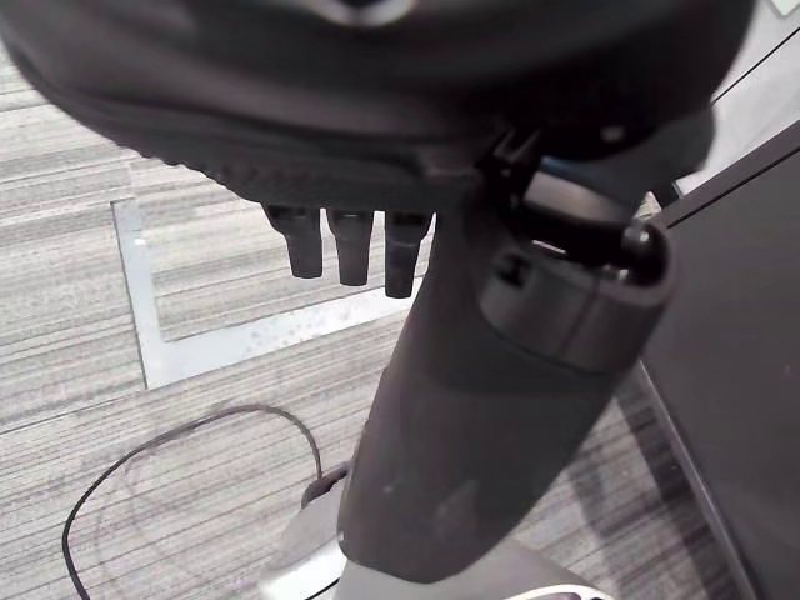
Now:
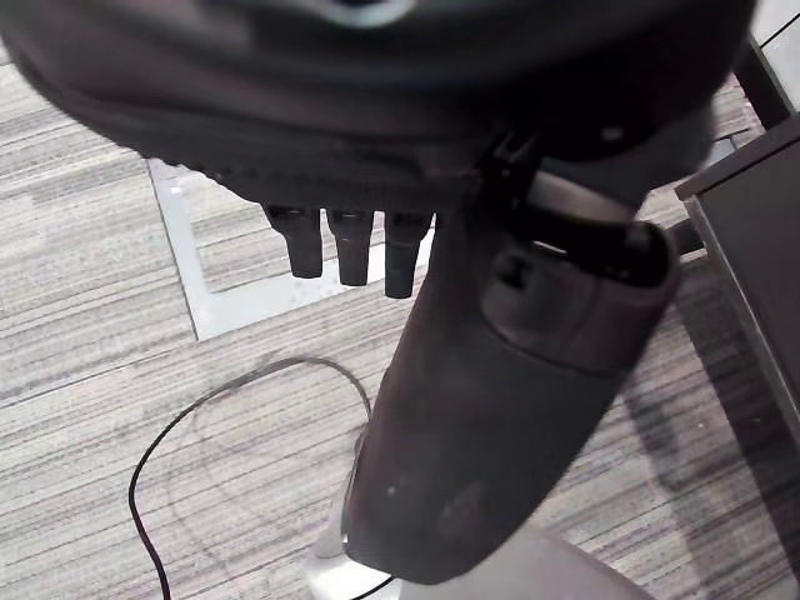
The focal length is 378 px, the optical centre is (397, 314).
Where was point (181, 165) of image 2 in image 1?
on the gripper
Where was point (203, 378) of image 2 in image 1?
on the gripper
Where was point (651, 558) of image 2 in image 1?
out of view
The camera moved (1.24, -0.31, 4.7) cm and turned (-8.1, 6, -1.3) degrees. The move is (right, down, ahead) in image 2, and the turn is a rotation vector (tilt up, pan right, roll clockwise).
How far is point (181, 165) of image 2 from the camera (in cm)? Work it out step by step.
Match in image 1: it moves with the camera, so can't triangulate
Depth ≈ 5.3 cm
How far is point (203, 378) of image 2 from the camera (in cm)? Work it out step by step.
Match in image 1: it moves with the camera, so can't triangulate
Depth ≈ 5.8 cm
